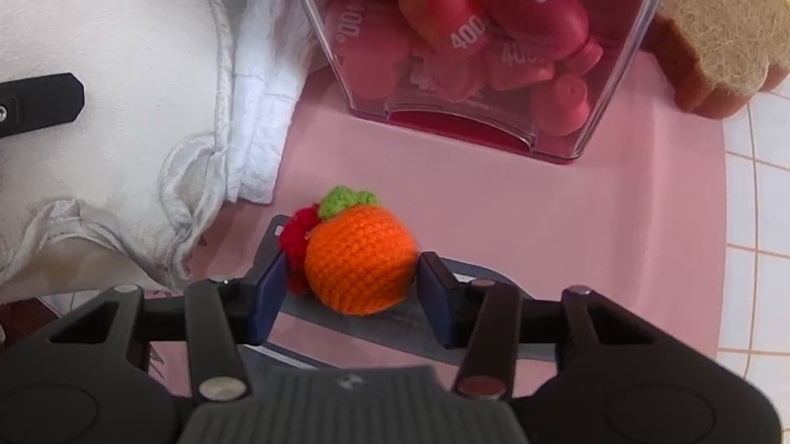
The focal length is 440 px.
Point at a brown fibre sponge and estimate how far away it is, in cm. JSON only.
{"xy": [725, 37], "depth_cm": 15.3}
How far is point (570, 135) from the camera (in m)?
0.162
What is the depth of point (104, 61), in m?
0.141
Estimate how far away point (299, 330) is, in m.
0.170
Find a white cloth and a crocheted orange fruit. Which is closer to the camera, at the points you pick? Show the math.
White cloth: at (273, 32), depth ≈ 18.1 cm
Crocheted orange fruit: at (361, 253), depth ≈ 14.7 cm
Compare the depths: 14.7 < 18.1
Answer: crocheted orange fruit
